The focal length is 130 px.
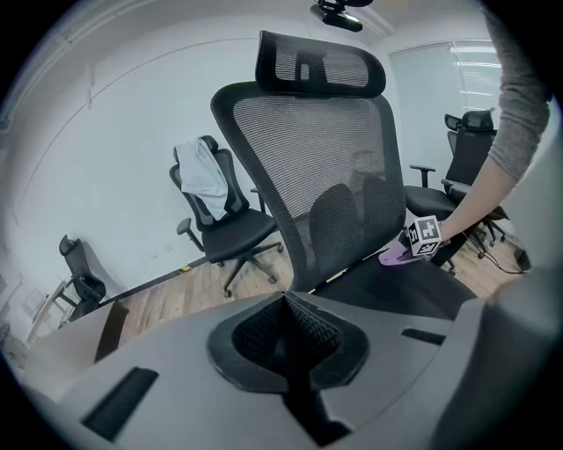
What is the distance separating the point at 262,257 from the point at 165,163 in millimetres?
1194

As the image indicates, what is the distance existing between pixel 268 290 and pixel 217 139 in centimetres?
128.8

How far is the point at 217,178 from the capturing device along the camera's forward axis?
0.939 meters

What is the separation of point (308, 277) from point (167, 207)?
132.3cm

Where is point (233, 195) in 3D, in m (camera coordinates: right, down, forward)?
(-0.394, -0.261, 1.051)

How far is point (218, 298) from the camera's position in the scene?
0.930m

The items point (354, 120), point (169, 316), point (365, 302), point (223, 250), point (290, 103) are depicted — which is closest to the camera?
point (290, 103)

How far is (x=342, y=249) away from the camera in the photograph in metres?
0.325

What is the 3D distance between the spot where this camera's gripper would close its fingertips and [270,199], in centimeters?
17.2

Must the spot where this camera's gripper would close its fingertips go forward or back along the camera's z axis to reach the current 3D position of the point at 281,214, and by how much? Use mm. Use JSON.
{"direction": "forward", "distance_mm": 143}

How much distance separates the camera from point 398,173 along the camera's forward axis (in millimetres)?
330

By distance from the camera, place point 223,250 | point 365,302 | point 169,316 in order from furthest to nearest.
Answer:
point 169,316, point 223,250, point 365,302

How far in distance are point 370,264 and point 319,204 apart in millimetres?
346

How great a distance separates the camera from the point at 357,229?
1.071ft

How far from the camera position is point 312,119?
0.243m

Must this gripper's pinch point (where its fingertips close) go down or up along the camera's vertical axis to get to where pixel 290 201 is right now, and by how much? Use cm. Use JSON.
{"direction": "up", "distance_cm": 10.4}

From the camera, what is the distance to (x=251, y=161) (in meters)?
0.224

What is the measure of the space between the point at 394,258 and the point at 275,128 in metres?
0.515

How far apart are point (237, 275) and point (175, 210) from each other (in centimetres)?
82.8

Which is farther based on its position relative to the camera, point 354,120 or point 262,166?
point 354,120

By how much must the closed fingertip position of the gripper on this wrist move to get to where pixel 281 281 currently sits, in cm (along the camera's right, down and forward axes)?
(-0.1, 35.8, 84.3)

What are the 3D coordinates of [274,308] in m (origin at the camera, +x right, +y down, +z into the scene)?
(-0.005, 0.060, 0.088)

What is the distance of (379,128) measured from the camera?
0.957 feet

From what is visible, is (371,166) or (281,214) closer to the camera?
(281,214)

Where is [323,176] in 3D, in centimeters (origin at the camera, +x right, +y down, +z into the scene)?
(9.2, -11.1, 27.2)

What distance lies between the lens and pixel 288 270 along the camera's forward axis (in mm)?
1022

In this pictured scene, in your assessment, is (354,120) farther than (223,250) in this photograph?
No
